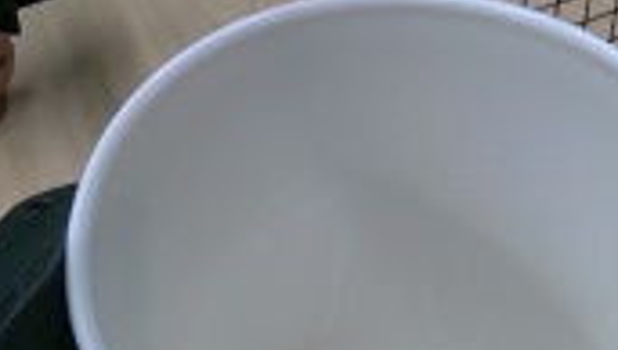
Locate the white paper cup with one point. (421,294)
